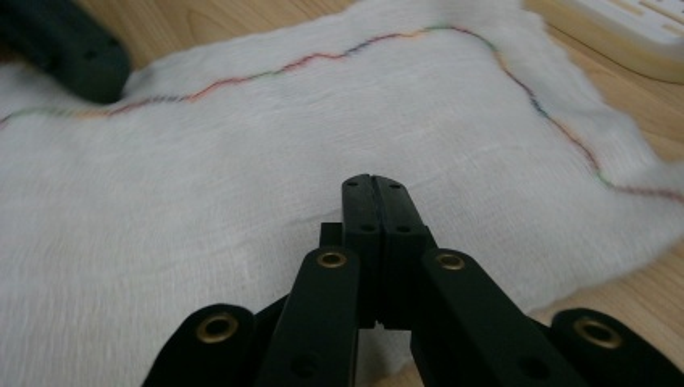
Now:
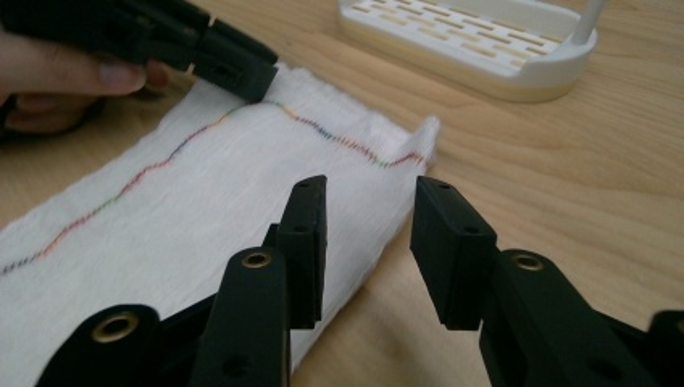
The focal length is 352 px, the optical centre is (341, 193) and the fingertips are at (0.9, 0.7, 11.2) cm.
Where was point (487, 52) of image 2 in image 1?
[633, 9]
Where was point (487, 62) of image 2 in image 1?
[634, 21]
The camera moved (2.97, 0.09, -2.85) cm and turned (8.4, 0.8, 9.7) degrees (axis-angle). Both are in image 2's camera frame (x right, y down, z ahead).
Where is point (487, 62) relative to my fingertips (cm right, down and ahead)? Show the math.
In image 1: (634, 21)
Lens distortion: small
With the camera's turn undone = (634, 21) rotated by (-8.4, -0.8, -9.7) degrees = (581, 40)
Disparity in x = 581 - 487 = 94 px
Pixels from centre = 581 - 341 = 240 px
Depth = (focal length * move right - pixels from centre * move ahead) / disparity = (352 * 2.97 - 240 * (-2.85)) / 94 = (1045.44 - (-684)) / 94 = 1729.44 / 94 = 18.4 cm
Right of the camera = (x - centre x) * depth / focal length = (487 - 341) * 18.4 / 352 = 7.6 cm
Down from the camera = (y - centre y) * depth / focal length = (62 - 193) * 18.4 / 352 = -6.8 cm
From the fingertips = (right, down, depth) - fingertips = (7.6, -6.8, 18.4) - (0.9, 0.7, 11.2) = (6.7, -7.5, 7.2) cm
Would the fingertips close on that exact spot? no
